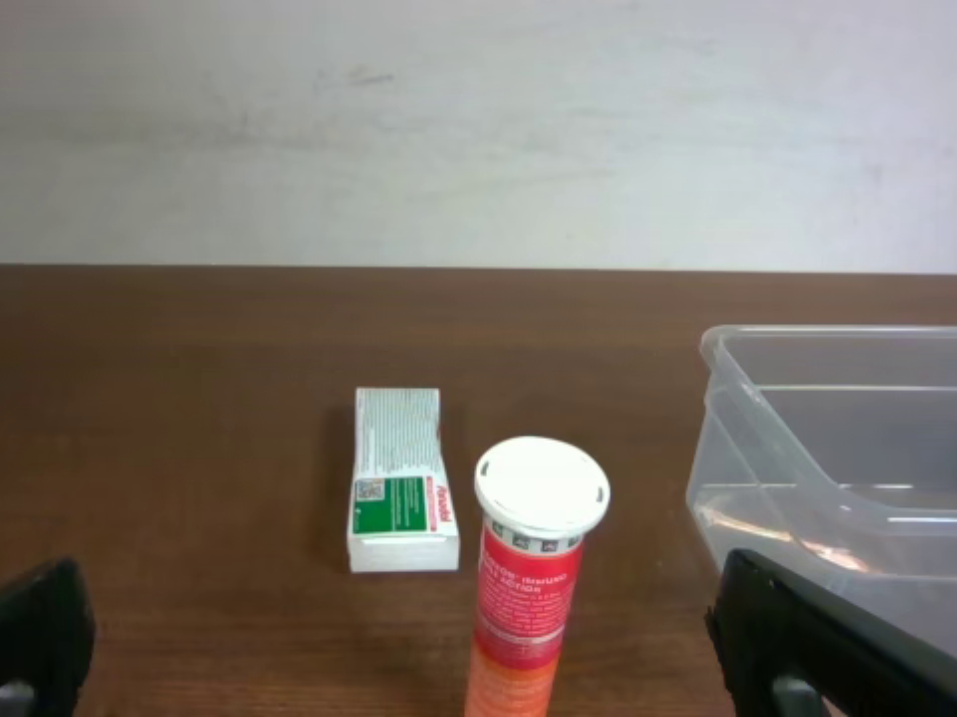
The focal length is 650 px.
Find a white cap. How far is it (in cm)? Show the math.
Pixel: (541, 484)
Edges: (475, 487), (609, 487)
Size in pixels = 609 − 475 = 134 px
Physical size ≈ 3.4 cm
Depth = focal length × physical size / size in pixels = 650 × 3.4 / 134 = 16.5 cm
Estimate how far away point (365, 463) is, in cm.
33.2
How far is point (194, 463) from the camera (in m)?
0.376
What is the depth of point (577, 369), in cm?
46.7
